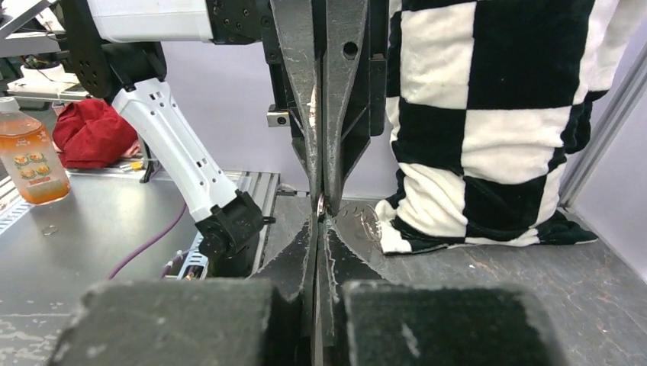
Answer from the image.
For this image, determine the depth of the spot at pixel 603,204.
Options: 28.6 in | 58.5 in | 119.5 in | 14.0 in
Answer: 28.6 in
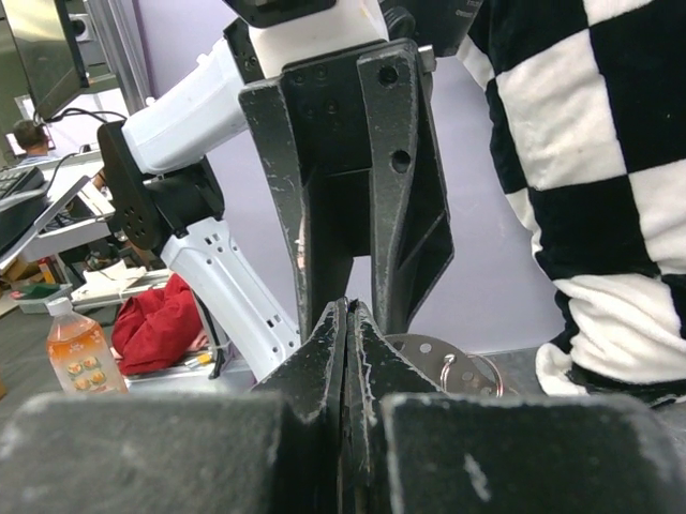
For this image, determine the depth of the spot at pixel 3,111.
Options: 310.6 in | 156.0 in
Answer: 156.0 in
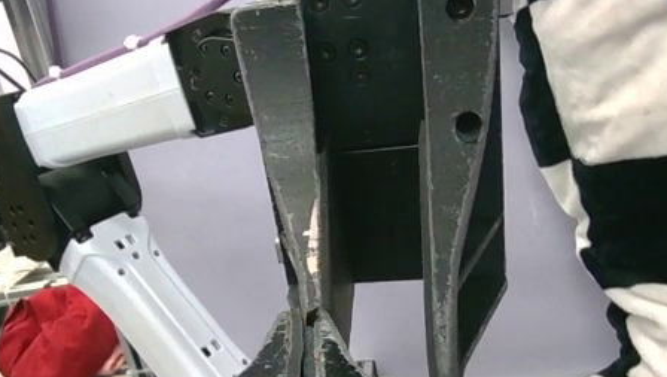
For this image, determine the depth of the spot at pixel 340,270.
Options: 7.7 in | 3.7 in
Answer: 7.7 in
